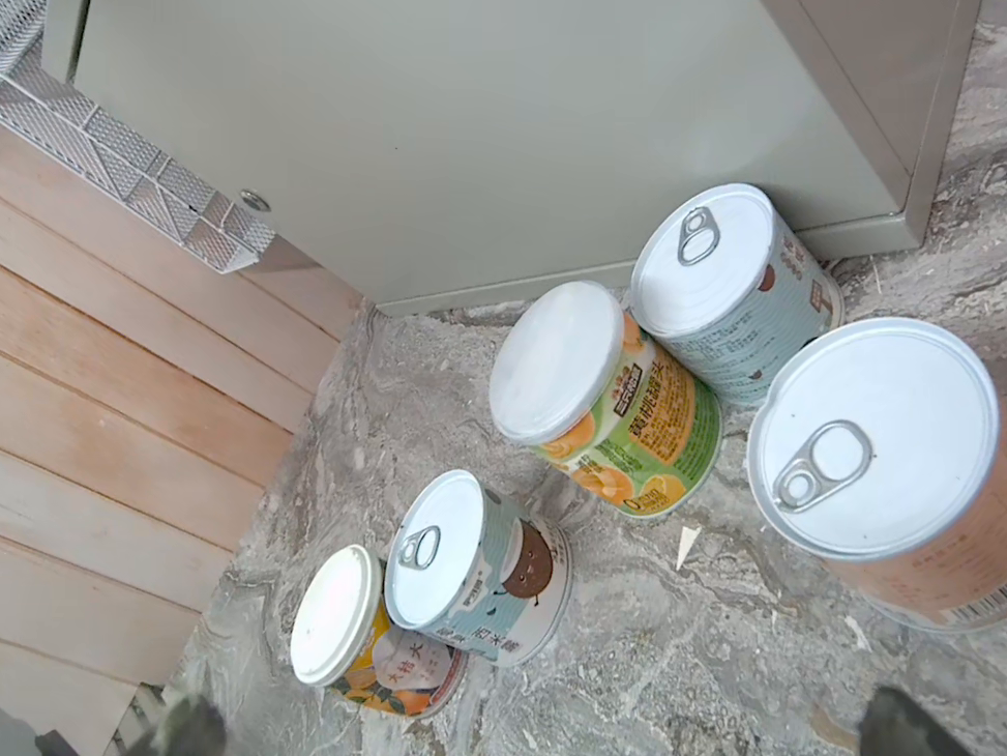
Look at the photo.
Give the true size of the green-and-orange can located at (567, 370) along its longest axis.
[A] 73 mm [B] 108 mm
[B]
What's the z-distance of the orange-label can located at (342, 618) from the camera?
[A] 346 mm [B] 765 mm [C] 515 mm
[A]
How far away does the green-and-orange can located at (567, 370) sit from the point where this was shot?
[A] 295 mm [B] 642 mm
[A]
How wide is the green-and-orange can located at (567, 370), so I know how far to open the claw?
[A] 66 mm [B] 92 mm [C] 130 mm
[A]
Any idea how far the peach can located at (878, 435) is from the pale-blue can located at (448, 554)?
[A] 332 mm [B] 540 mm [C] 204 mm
[C]
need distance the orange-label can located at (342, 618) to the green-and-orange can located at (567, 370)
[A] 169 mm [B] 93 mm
[A]
